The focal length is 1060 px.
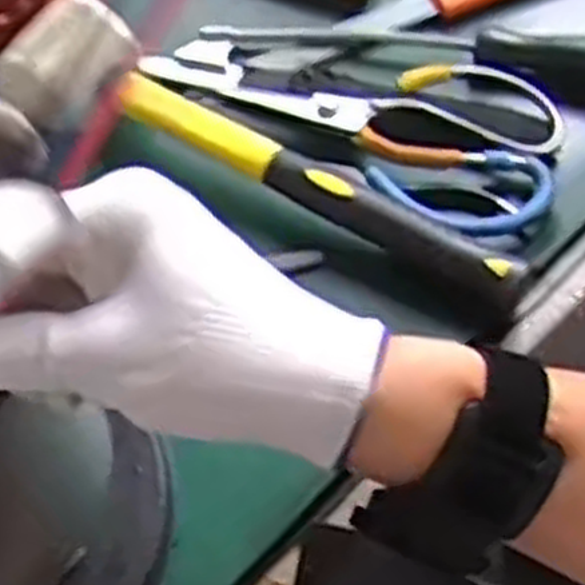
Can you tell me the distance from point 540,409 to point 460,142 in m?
0.29

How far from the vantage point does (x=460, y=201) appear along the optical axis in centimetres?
56.1

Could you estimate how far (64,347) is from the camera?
0.30m

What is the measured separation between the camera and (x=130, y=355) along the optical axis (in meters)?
0.29

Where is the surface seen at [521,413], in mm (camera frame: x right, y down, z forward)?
(66, 35, 301)

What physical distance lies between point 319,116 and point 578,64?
0.534 feet

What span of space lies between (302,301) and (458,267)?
20.3 cm

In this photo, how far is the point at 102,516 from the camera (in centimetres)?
44.6

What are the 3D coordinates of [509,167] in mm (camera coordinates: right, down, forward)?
(112, -65, 552)

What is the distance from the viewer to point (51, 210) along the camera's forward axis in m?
0.28

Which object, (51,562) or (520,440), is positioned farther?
(51,562)

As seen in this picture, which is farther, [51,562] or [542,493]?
[51,562]

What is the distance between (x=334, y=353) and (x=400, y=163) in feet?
0.92

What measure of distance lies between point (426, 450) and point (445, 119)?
0.973 feet

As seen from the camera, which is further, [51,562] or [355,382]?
[51,562]

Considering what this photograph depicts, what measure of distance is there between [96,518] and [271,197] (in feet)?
0.61

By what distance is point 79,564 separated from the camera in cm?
43.9

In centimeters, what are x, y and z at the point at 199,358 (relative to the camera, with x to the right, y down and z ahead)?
(-2.5, 1.8, 29.3)

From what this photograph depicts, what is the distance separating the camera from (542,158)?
553 mm

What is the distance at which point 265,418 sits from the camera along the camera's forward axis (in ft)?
0.99

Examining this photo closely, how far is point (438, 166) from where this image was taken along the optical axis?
55.9 centimetres
